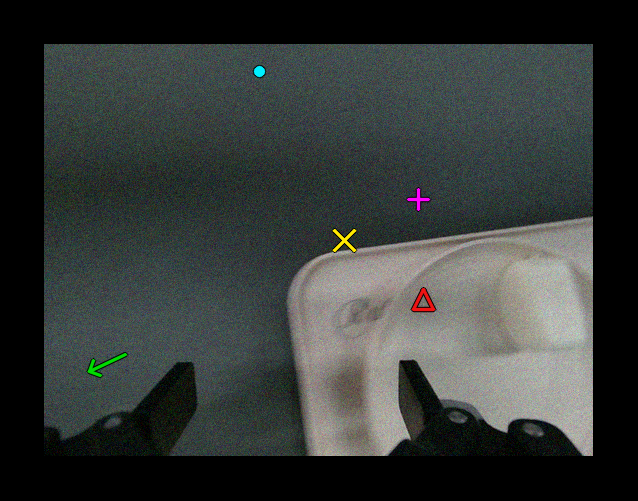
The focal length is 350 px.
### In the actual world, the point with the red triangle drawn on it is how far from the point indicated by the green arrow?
It comes to 0.236m.

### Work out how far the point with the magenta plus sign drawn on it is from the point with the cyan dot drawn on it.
Looks like 0.157m.

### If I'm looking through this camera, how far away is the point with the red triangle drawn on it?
0.259m from the camera.

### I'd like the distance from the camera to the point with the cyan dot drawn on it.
Looks like 0.269m.

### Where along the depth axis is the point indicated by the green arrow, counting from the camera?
Depth: 0.231m.

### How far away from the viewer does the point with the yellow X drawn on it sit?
Around 0.261m.

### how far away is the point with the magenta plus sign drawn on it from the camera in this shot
I'd say 0.271m.

